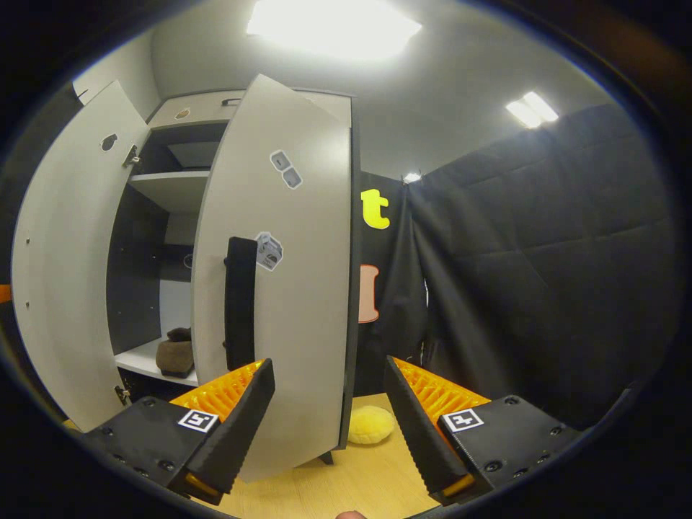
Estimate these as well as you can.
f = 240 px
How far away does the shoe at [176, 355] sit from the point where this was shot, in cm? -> About 29.6 cm.
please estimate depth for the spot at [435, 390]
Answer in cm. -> Approximately 9.3 cm.
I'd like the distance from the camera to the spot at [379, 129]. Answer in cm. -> Depth: 112.6 cm.
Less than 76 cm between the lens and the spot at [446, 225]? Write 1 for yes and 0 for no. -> 0
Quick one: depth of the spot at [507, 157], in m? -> The camera is 0.767 m from the spot at [507, 157].
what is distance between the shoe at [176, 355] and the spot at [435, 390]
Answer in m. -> I get 0.420 m.
